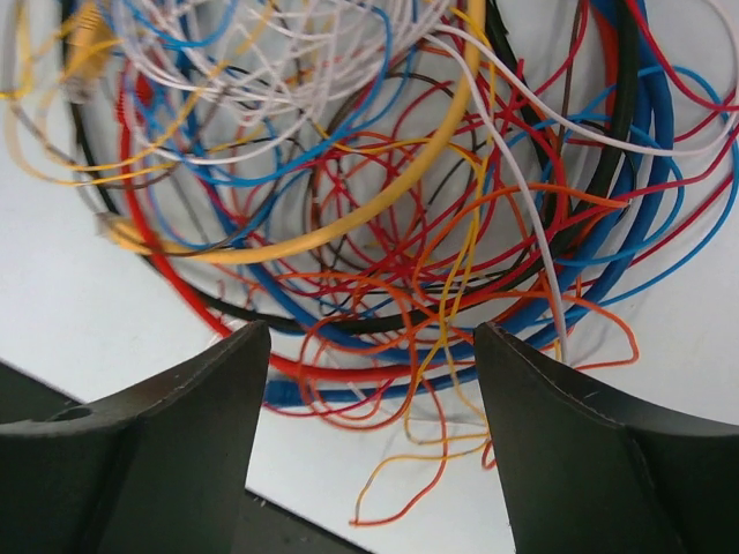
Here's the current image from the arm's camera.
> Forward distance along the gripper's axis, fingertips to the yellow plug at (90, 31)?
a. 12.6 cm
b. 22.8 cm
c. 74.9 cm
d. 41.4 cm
a
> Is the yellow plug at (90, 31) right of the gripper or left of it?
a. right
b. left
b
